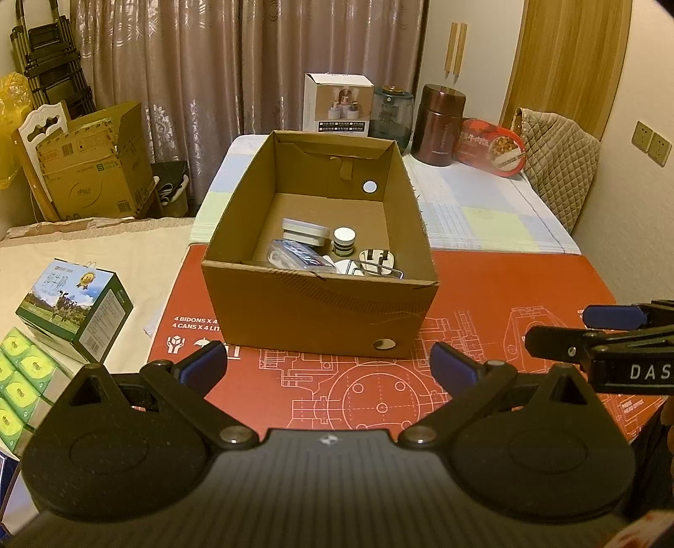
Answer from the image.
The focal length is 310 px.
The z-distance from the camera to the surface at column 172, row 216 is 58.3 inches.
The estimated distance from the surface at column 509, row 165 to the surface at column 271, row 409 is 31.6 inches.
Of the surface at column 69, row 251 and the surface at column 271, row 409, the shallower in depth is the surface at column 271, row 409.
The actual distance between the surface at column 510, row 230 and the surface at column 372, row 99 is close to 16.3 inches.
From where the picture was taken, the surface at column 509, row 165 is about 28.1 inches away.
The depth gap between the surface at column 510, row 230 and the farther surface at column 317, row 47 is 28.0 inches.
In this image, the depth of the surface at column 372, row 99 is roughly 24.9 inches.
